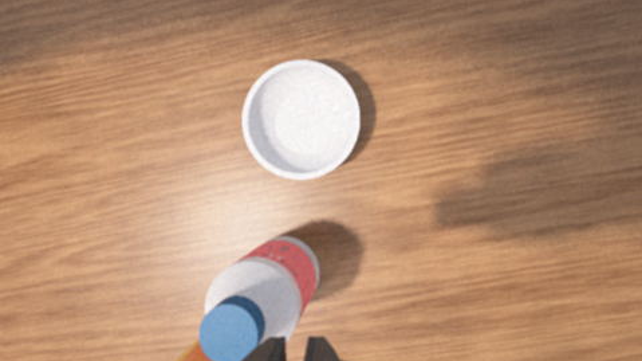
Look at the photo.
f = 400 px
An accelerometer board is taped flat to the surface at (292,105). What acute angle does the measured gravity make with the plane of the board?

~90 deg.

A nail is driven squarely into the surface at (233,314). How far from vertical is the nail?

~1 deg.

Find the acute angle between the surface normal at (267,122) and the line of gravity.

~41 deg.

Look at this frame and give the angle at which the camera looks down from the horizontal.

~80 deg.

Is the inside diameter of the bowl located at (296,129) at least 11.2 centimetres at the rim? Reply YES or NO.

NO.

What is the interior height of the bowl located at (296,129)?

~2.3 centimetres.

